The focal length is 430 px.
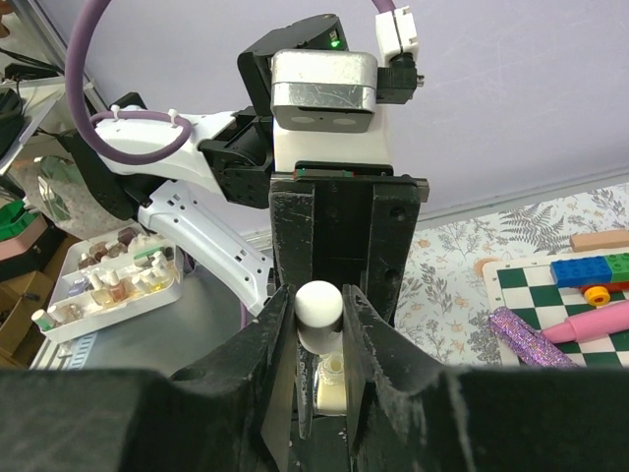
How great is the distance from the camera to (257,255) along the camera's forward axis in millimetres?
534

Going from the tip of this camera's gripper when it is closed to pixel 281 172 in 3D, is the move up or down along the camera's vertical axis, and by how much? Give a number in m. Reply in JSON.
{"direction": "up", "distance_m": 0.052}

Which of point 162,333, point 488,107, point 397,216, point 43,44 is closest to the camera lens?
point 397,216

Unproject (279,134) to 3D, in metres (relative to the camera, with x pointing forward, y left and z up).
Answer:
(0.206, 0.017, 0.049)

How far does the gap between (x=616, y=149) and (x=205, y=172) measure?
2.478ft

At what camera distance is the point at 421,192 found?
205 mm

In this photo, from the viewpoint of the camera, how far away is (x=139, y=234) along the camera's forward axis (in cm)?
95.5

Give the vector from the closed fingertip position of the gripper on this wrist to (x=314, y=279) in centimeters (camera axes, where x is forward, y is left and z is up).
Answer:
(8.5, 0.2, -0.4)

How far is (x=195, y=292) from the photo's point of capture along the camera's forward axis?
803 mm

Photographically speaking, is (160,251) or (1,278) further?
(1,278)

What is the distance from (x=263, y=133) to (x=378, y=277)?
158 mm

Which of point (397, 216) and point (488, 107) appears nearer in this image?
point (397, 216)

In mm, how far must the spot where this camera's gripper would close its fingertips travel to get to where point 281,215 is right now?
62

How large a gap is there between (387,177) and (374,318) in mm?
108

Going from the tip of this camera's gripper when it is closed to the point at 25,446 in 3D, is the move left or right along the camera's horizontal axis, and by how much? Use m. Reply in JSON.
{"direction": "left", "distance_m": 0.022}

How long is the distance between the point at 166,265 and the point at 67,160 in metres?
0.318

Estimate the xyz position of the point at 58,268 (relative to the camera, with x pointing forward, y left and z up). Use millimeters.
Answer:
(2187, 1315, -170)

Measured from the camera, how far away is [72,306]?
0.818 meters

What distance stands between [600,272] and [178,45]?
0.664 meters

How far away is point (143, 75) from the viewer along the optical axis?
0.662 m

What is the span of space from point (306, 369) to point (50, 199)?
89.6 centimetres

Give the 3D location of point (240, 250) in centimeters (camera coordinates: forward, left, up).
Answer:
(52.5, 9.1, -1.8)

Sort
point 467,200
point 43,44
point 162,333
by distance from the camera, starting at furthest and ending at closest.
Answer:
point 467,200
point 162,333
point 43,44

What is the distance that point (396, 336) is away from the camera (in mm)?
94

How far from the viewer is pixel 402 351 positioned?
8.4cm

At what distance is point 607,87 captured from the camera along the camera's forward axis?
67.6cm

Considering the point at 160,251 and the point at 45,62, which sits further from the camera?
the point at 160,251
